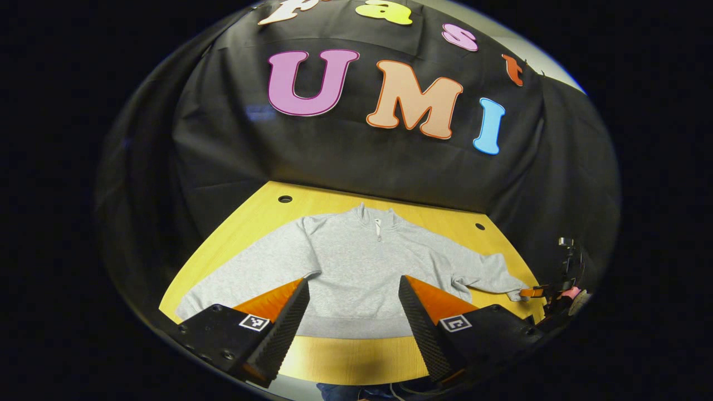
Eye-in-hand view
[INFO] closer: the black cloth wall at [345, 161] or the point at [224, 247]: point at [224, 247]
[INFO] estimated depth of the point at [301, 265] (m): 0.36
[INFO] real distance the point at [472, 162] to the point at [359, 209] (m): 0.51
